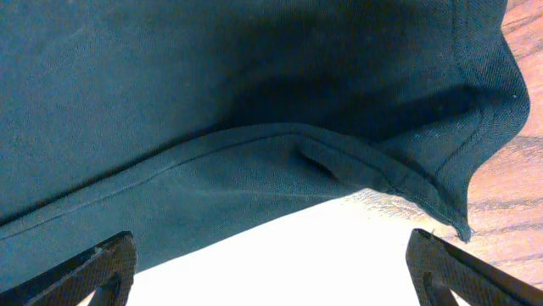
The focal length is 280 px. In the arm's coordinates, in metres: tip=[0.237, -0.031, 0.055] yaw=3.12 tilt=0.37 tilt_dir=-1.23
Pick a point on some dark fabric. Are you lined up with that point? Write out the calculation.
Dark fabric: at (204, 115)
Going straight down, the gripper lands at: (285, 201)
Offset right in the image ≈ -0.049 m
Offset up in the image ≈ 0.050 m
Image right, in the arm's axes = (cos(yaw), sin(yaw)) = (cos(3.12), sin(3.12)) = (-1.000, 0.022)
Image up, in the arm's axes = (-sin(yaw), cos(yaw)) = (-0.022, -1.000)
Move = offset right × image right + offset up × image up = -0.049 × (-1.000, 0.022) + 0.050 × (-0.022, -1.000) = (0.048, -0.051) m
New position = tip + move = (0.237, -0.031) + (0.048, -0.051) = (0.285, -0.082) m
Length of the move = √(0.048² + (-0.051)²) = 0.070 m
Lined up (within 0.02 m)? 0.070 ≥ 0.02, so no
